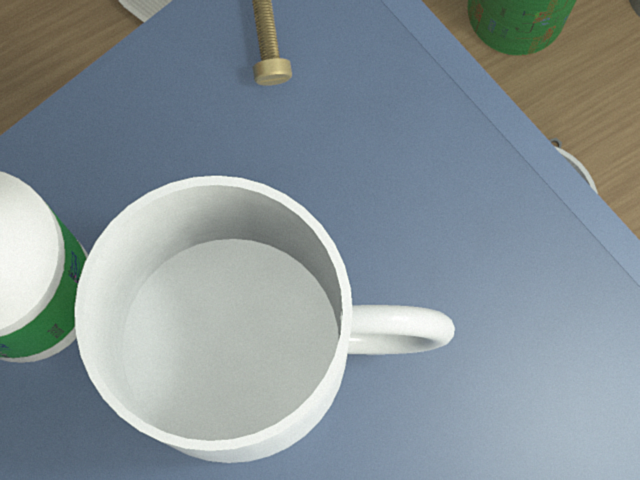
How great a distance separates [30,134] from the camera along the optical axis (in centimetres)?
55.8

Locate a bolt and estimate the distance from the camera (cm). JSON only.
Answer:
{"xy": [268, 47], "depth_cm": 55.3}

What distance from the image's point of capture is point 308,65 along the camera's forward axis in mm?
564

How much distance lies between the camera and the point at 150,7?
40.67 inches

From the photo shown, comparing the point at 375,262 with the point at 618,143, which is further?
the point at 618,143

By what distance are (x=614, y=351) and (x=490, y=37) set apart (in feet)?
1.687

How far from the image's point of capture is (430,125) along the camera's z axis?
55.9 centimetres

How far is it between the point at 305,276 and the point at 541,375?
0.324 feet

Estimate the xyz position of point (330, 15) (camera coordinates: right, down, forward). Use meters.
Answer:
(0.004, -0.091, 0.568)

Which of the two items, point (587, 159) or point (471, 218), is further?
point (587, 159)

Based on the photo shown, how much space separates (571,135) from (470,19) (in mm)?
114

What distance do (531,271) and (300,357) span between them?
9.7cm

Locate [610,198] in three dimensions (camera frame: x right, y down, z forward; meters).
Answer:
(0.212, -0.030, 1.019)

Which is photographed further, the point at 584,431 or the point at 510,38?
the point at 510,38

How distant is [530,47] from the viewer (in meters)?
1.018

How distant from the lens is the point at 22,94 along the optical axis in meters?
1.034

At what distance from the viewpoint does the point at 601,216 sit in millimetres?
551

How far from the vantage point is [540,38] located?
3.288 feet
